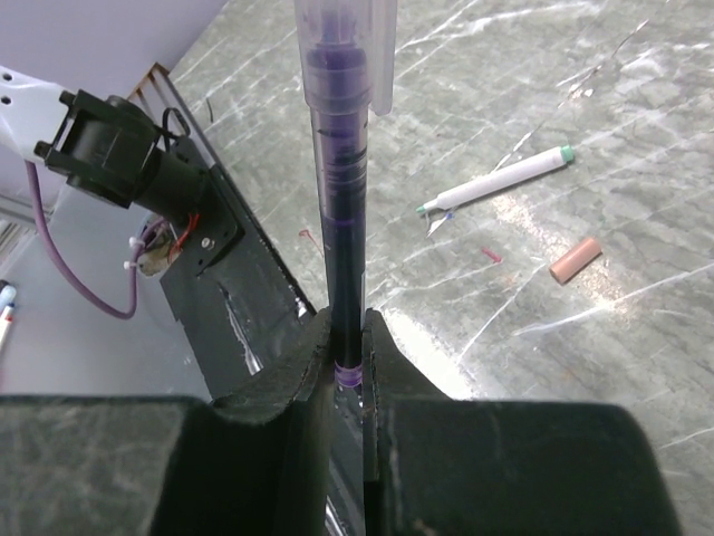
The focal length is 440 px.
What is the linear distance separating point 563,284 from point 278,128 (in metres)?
0.33

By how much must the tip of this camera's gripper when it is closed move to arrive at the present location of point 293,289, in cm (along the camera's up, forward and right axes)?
(-0.2, 23.1, -5.7)

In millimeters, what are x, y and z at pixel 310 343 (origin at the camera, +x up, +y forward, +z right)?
(-19, 109, -14)

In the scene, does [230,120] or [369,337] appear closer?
[369,337]

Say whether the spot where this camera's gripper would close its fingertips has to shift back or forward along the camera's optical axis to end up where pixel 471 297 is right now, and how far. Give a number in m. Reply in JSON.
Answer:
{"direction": "forward", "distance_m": 0.148}

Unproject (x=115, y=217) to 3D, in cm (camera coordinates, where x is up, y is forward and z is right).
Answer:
(6.4, 57.4, -33.0)

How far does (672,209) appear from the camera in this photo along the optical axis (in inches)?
9.92

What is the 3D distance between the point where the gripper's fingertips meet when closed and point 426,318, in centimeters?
16.8

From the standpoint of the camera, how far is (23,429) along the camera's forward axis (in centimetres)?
3.3

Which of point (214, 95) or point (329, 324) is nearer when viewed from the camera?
point (329, 324)

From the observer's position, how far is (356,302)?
0.12 m

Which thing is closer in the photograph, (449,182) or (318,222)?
(449,182)

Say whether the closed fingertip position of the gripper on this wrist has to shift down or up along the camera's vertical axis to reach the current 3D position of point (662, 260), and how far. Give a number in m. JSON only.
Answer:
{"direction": "up", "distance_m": 0.021}

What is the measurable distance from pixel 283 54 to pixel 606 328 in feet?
1.44

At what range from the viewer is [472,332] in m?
0.29

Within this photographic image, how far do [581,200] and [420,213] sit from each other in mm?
113

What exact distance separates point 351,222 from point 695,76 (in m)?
0.29

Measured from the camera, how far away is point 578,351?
25.4 cm

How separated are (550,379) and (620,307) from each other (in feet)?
0.19

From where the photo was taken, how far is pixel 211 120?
533 mm

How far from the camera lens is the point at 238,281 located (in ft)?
1.36

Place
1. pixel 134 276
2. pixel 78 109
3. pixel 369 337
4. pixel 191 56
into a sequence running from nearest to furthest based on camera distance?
1. pixel 369 337
2. pixel 78 109
3. pixel 134 276
4. pixel 191 56

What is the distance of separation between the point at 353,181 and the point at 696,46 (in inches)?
12.11

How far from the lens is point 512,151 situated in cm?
31.5

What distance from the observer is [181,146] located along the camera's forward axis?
52.9 cm

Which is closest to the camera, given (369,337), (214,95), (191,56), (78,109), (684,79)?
(369,337)

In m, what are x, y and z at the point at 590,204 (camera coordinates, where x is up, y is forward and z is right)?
(0.039, 0.276, 0.143)
